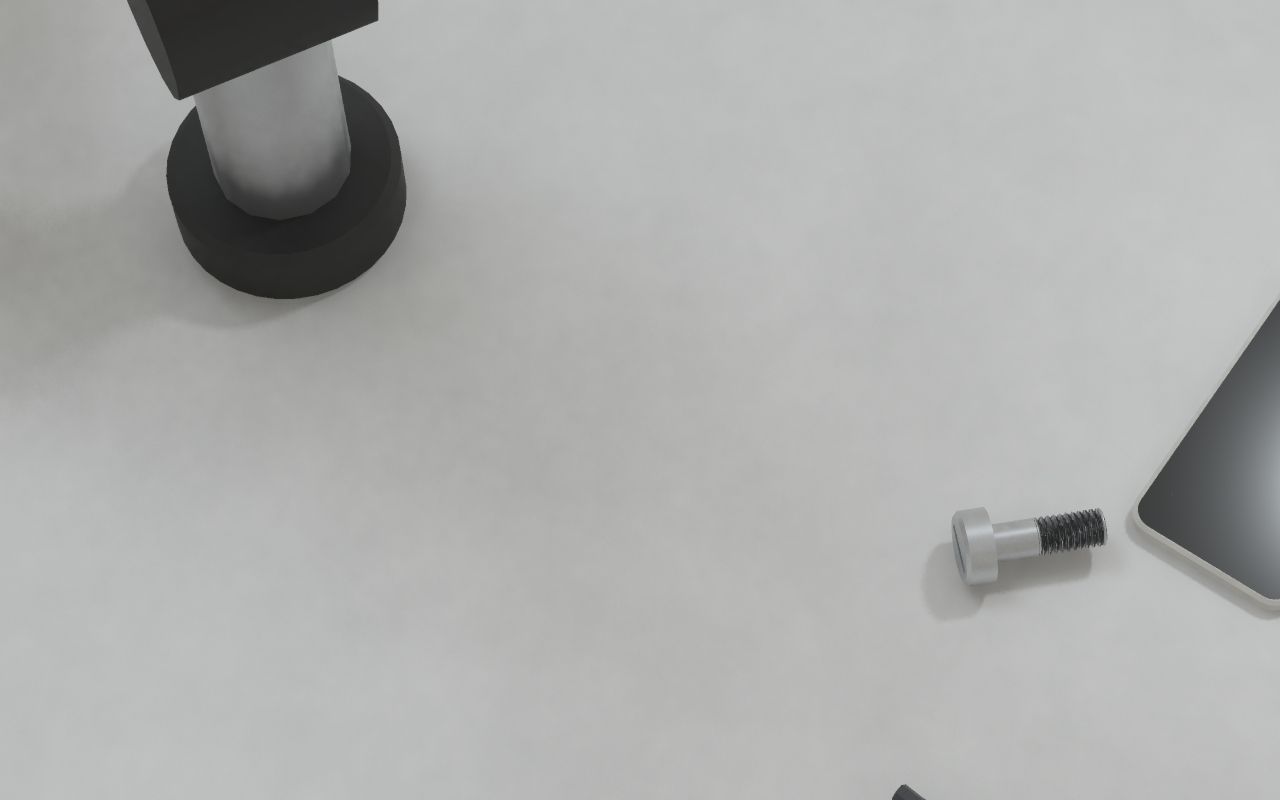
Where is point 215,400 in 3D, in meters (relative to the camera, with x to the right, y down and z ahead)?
(-0.177, 0.000, 1.236)

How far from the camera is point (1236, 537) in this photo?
119.3 centimetres

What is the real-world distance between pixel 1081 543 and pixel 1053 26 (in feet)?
0.853

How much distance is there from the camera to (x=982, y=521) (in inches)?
46.21

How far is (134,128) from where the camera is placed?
1.297 m

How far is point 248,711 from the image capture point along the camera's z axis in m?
1.173

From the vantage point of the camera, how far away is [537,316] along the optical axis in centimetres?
125.2

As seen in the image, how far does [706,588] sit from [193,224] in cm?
26.3

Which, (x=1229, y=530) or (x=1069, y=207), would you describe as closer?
(x=1229, y=530)

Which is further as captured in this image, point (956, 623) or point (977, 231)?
point (977, 231)

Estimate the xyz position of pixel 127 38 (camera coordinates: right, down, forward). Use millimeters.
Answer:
(-228, -161, 1318)

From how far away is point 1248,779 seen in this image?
3.790 feet

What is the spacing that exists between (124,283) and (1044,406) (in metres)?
0.393

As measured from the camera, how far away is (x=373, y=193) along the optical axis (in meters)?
1.240

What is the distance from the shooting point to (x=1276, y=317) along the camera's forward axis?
4.064 ft

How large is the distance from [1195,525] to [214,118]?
0.426 metres
